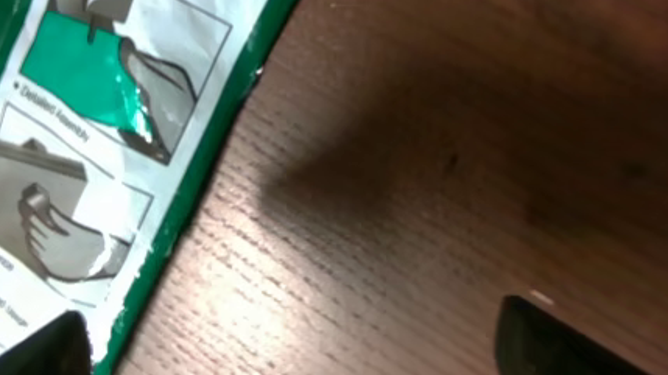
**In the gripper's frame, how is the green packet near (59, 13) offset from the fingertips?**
2.2 in left, 2.1 in up, 2.3 in forward

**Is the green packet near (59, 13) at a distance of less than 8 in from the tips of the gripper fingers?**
yes

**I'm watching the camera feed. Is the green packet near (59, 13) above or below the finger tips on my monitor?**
above

